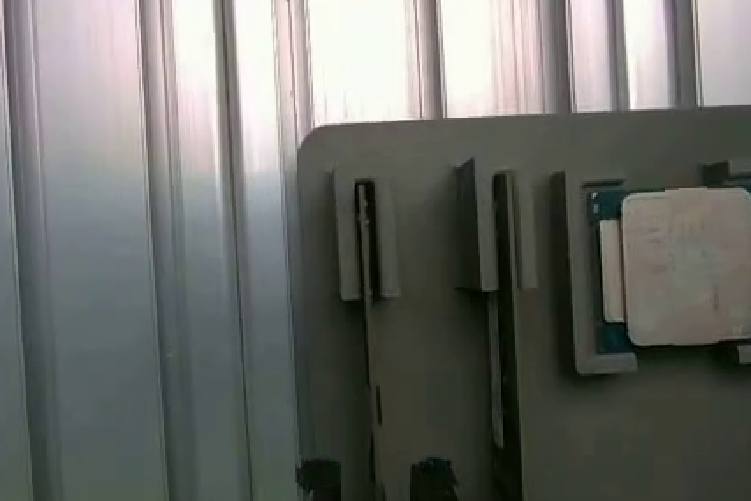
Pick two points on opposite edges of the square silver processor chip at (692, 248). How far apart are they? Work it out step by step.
Actual span ≈ 4.4 cm
Opposite edges: (688, 188), (700, 344)
Apparent span = √((700 - 688)² + (344 - 188)²) = 156 px
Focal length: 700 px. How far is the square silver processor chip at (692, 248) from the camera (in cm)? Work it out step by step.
Distance = focal length × actual span / apparent span = 700 × 4.4 / 156 = 19.7 cm
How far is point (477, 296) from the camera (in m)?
0.202
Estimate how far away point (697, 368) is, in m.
0.205
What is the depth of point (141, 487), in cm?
20.4
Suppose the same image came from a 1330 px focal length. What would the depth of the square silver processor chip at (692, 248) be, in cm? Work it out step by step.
Distance = focal length × actual span / apparent span = 1330 × 4.4 / 156 = 37.5 cm
